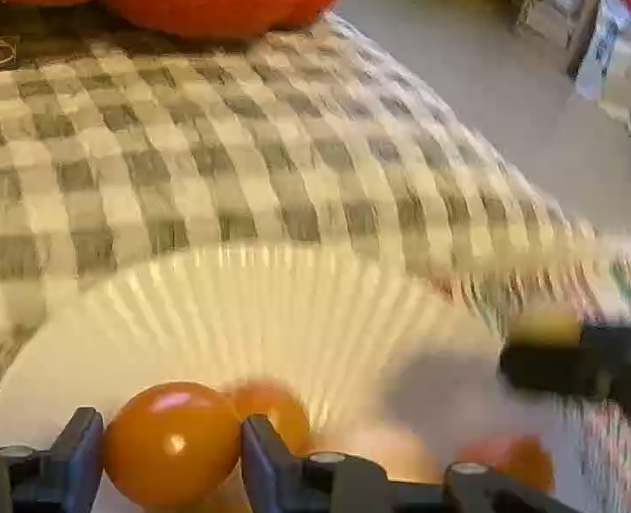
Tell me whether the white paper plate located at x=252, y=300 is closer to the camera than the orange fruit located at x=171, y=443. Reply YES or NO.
NO
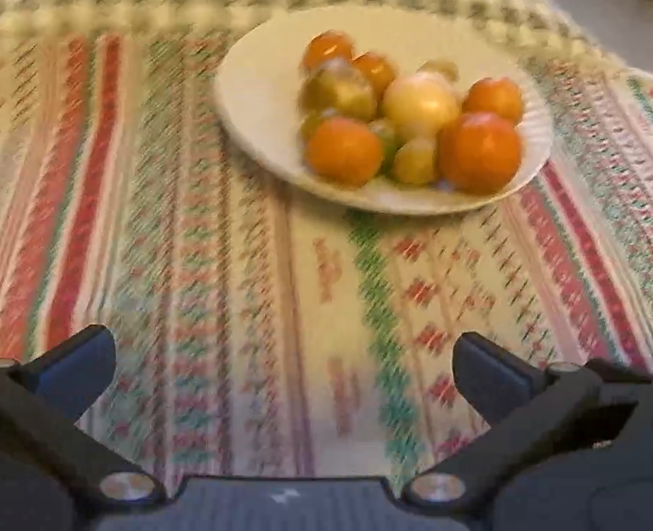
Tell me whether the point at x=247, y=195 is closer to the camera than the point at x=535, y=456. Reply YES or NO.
NO
